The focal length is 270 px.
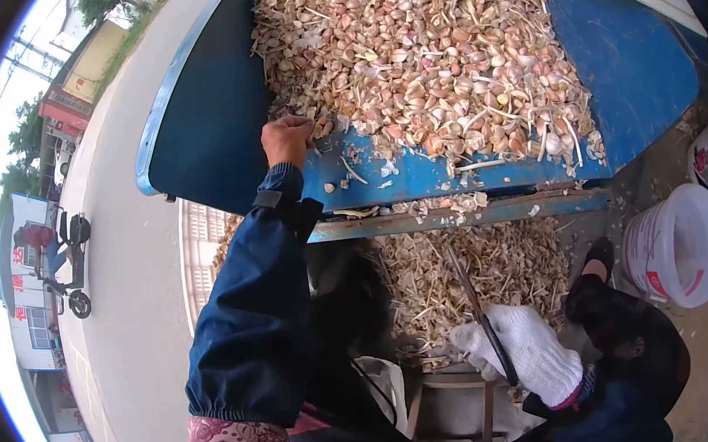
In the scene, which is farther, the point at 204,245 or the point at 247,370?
the point at 204,245

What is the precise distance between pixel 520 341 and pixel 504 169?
24.0cm

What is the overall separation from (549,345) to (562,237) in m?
0.563

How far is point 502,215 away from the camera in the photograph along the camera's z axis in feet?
1.102

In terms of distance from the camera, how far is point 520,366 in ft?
0.582

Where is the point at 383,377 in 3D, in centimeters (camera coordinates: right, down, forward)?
(7.9, 46.0, 69.2)

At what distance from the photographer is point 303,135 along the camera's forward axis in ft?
1.267

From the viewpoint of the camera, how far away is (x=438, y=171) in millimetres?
374

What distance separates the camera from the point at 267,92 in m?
0.533

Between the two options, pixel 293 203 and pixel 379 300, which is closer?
pixel 293 203

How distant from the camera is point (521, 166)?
0.321m

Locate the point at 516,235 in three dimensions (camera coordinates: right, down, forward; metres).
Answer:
(0.414, 0.035, 0.596)

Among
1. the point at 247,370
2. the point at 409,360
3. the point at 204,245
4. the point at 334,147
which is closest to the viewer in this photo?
the point at 247,370

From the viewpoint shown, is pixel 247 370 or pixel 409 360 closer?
pixel 247 370

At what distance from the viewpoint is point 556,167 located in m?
0.301

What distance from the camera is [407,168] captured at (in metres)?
0.396

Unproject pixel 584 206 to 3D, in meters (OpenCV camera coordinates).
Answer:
(0.334, -0.024, 0.285)

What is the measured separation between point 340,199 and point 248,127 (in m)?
0.271

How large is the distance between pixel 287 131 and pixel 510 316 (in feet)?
1.191

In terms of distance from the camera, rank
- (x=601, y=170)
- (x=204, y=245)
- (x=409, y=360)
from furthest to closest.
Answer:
1. (x=204, y=245)
2. (x=409, y=360)
3. (x=601, y=170)

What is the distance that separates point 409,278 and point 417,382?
305mm

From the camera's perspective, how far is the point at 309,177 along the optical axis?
469 mm

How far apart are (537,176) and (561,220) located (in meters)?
0.429
